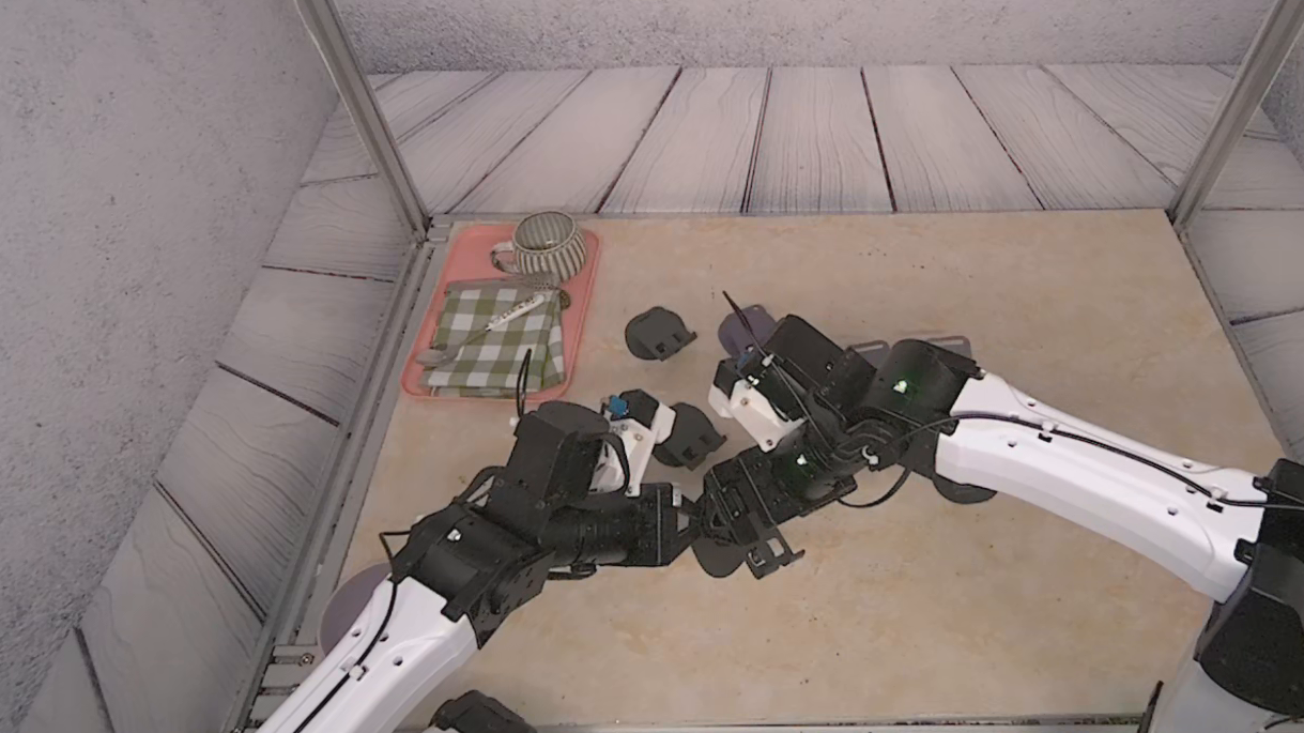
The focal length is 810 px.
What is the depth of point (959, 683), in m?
0.815
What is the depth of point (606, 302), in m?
1.140
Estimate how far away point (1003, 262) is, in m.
1.185
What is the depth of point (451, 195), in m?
1.243
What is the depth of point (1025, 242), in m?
1.214
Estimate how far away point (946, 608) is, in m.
0.859
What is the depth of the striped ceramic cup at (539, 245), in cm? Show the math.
True span ≈ 13.0 cm
Edge pixels: (492, 245), (586, 245)
Span in pixels = 586 - 492 = 94 px
Depth = focal length * true span / span in pixels = 810 * 13.0 / 94 = 112.0 cm
